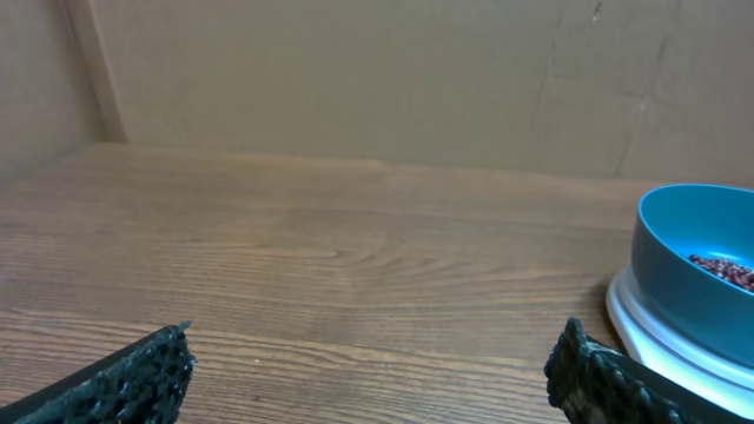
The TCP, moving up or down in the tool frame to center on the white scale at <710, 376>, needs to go 13.9 centimeters down.
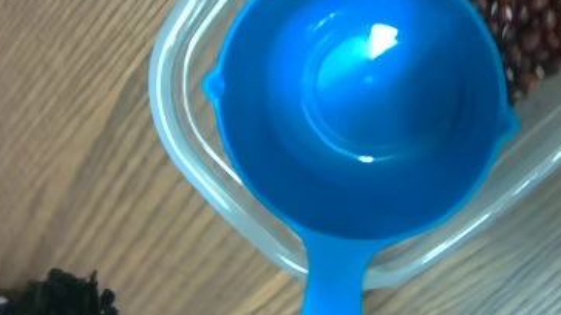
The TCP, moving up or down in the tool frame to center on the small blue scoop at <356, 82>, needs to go 0.8 centimeters up.
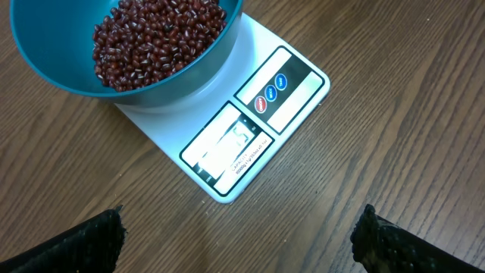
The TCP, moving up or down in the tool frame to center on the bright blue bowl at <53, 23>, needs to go 6.8 centimeters up.
